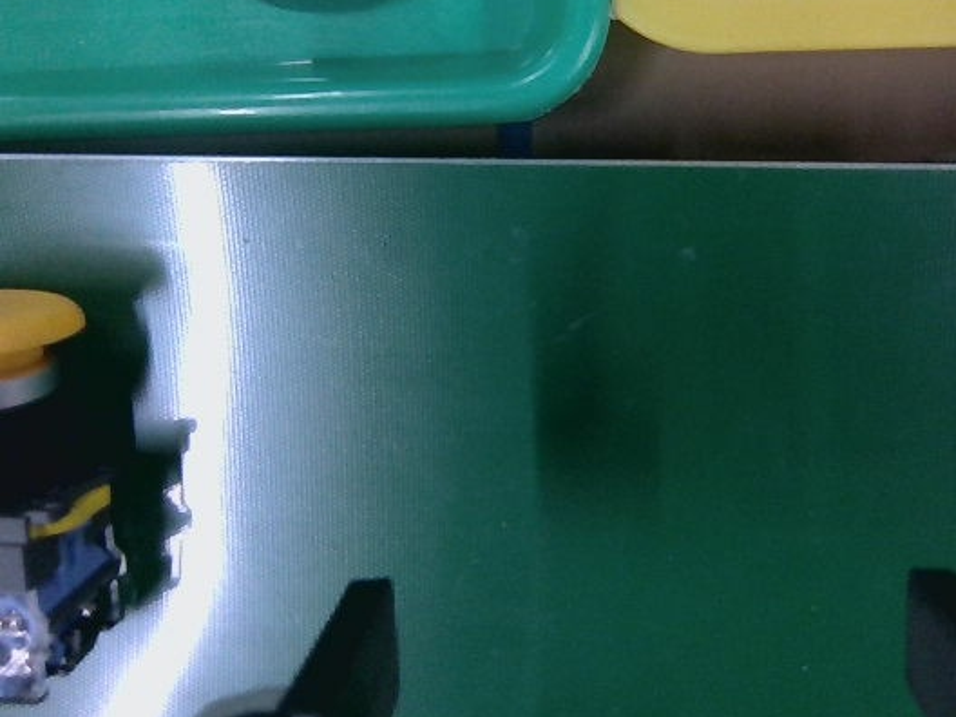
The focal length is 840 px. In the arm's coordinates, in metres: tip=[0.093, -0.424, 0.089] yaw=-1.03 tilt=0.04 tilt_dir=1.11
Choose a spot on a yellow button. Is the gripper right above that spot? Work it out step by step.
Yellow button: pixel (38, 317)
Going straight down, the gripper lands at: (640, 542)
Gap right in the picture: about -0.123 m
Gap up in the picture: about 0.054 m
Picture right, in the arm's axes = (cos(yaw), sin(yaw)) = (cos(-1.03), sin(-1.03)) = (0.515, -0.857)
Picture up, in the arm's axes = (-sin(yaw), cos(yaw)) = (0.857, 0.515)
Move = gap right * picture right + gap up * picture up = -0.123 * (0.515, -0.857) + 0.054 * (0.857, 0.515) = (-0.017, 0.133) m
Target = tip + move = (0.093, -0.424) + (-0.017, 0.133) = (0.076, -0.291) m
Length of the move = sqrt((-0.017)^2 + 0.133^2) = 0.134 m
Lined up (within 0.02 m)? 0.134 >= 0.02, so no
